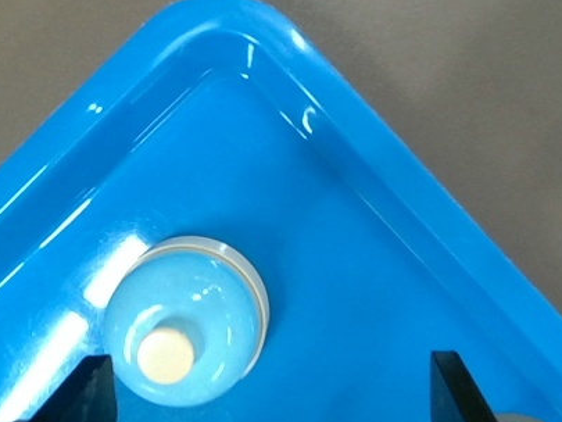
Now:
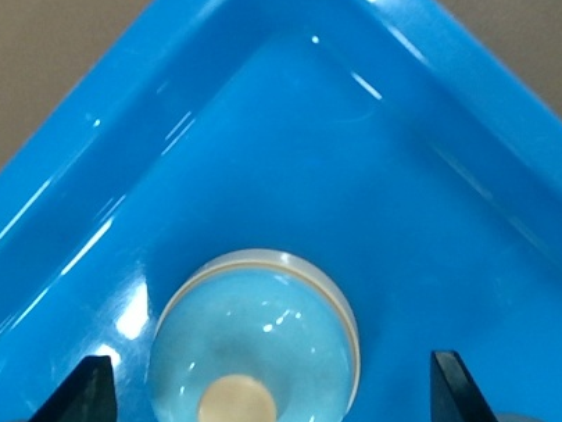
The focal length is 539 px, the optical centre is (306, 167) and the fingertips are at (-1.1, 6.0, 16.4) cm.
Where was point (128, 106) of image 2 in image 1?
[104, 119]
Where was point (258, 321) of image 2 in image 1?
[189, 290]
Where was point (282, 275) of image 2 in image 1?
[212, 258]
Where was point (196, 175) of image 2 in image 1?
[152, 175]
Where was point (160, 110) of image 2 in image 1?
[128, 124]
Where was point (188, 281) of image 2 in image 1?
[140, 257]
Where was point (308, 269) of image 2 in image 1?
[234, 256]
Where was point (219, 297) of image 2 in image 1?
[163, 271]
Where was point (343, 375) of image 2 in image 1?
[249, 334]
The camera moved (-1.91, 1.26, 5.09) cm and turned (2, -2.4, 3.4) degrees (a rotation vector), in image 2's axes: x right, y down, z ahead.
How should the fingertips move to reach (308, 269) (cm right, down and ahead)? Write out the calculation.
In image 1: (234, 256)
Lens distortion: small
With the camera's turn undone = (234, 256) rotated by (-2, 2.4, -3.4) degrees = (262, 278)
Shift in x = 262 − 308 = -46 px
Pixels from centre = 262 − 306 = -44 px
Depth = (focal length × move right − pixels from centre × move ahead) / shift = (539 × (-1.91) − (-44) × 5.09) / (-46) = (-1029.49 − (-223.96)) / (-46) = -805.53 / (-46) = 17.5 cm
Right of the camera = (x − centre x) × depth / focal length = (308 − 306) × 17.5 / 539 = 0.1 cm
Down from the camera = (y − centre y) × depth / focal length = (269 − 167) × 17.5 / 539 = 3.3 cm
From the fingertips = (right, down, depth) − fingertips = (0.1, 3.3, 17.5) − (-1.1, 6.0, 16.4) = (1.2, -2.7, 1.1) cm
Between the fingers? no
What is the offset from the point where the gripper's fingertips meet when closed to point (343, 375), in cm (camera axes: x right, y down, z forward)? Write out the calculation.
In image 1: (249, 334)
Lens distortion: small
With the camera's turn undone = (249, 334) rotated by (-2, 2.4, -3.4) degrees = (282, 357)
Shift in x = 282 − 343 = -61 px
Pixels from centre = 282 − 306 = -24 px
Depth = (focal length × move right − pixels from centre × move ahead) / shift = (539 × (-1.91) − (-24) × 5.09) / (-61) = (-1029.49 − (-122.16)) / (-61) = -907.33 / (-61) = 14.9 cm
Right of the camera = (x − centre x) × depth / focal length = (343 − 306) × 14.9 / 539 = 1.0 cm
Down from the camera = (y − centre y) × depth / focal length = (375 − 167) × 14.9 / 539 = 5.7 cm
From the fingertips = (right, down, depth) − fingertips = (1.0, 5.7, 14.9) − (-1.1, 6.0, 16.4) = (2.1, -0.3, -1.5) cm
Between the fingers? maybe
